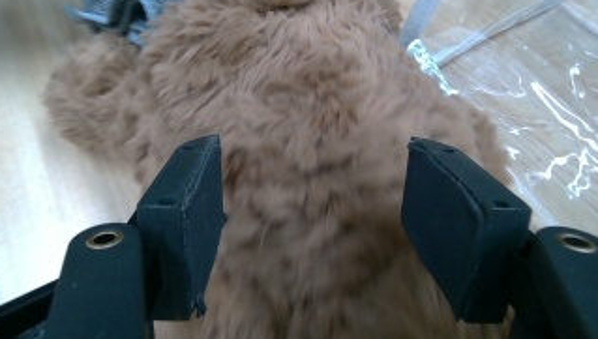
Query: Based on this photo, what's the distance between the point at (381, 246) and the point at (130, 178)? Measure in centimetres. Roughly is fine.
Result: about 16 cm
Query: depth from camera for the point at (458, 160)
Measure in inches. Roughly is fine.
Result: about 4 in
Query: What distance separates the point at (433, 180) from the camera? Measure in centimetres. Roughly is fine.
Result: about 9 cm
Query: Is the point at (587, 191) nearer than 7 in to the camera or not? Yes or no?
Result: no
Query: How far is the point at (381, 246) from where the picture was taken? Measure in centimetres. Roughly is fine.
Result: about 13 cm
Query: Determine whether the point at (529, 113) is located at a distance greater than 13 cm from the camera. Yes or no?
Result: yes
